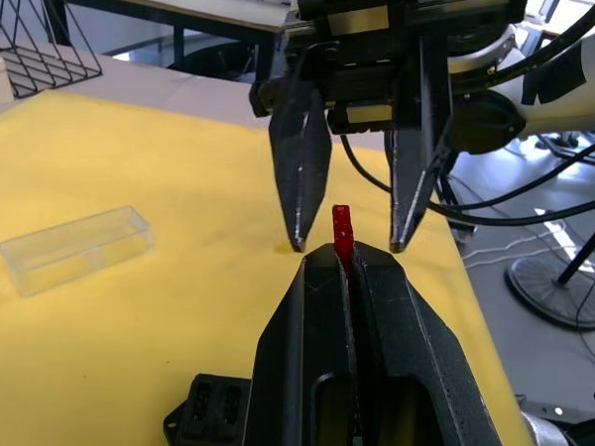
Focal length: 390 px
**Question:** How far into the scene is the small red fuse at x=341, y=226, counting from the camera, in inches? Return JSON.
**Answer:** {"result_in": 3.7}

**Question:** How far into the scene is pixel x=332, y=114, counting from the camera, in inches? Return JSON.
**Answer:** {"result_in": 6.1}

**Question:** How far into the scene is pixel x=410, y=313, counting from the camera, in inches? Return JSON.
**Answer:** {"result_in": 2.6}

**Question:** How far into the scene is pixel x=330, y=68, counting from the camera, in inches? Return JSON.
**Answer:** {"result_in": 5.5}

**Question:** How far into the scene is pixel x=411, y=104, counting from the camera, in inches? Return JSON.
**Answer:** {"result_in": 4.5}

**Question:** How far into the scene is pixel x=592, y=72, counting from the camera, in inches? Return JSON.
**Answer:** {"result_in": 9.7}

